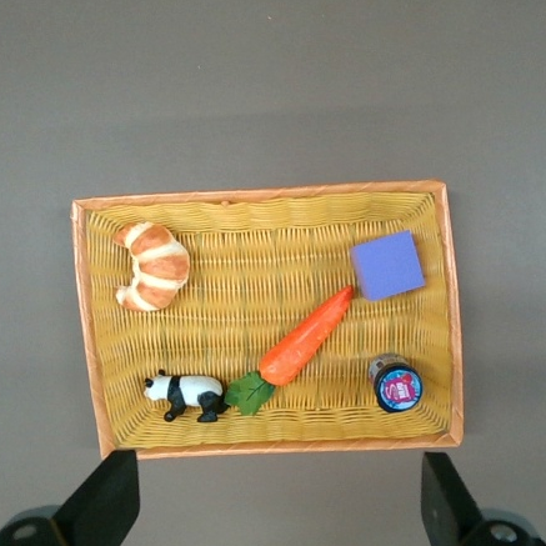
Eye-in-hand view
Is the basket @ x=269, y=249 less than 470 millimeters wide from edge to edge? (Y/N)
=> Y.
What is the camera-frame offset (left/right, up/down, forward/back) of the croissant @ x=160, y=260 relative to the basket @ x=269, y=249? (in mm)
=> 113 left, then 17 down, then 48 back
